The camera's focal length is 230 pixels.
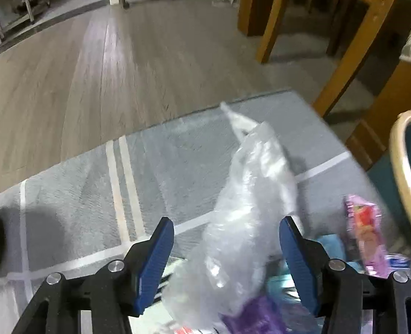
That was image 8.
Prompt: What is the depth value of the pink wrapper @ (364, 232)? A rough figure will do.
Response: 15 cm

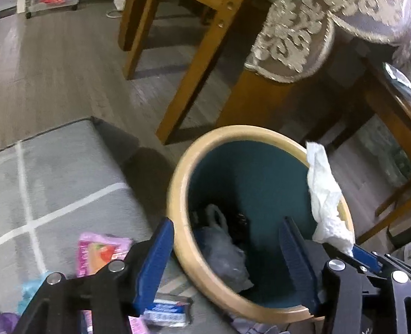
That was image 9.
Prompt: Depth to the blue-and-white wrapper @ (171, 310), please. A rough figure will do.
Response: 17 cm

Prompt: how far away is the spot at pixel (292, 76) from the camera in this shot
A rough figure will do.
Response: 30 cm

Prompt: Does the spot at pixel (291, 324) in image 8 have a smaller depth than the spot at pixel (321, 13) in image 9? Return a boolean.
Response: true

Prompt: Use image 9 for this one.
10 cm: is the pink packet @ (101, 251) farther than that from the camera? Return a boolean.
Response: true

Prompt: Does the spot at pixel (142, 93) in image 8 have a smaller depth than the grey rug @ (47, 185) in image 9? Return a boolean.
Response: false

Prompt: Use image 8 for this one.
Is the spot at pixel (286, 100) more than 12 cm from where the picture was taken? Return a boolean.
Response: true

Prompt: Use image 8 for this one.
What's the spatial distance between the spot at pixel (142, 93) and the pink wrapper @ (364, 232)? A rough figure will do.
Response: 61 cm

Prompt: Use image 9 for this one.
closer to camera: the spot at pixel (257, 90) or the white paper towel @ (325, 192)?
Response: the white paper towel @ (325, 192)

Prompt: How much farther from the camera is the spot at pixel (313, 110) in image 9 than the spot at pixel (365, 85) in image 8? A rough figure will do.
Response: 33 cm

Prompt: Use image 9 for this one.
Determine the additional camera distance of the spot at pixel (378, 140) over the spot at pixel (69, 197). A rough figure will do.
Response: 78 cm

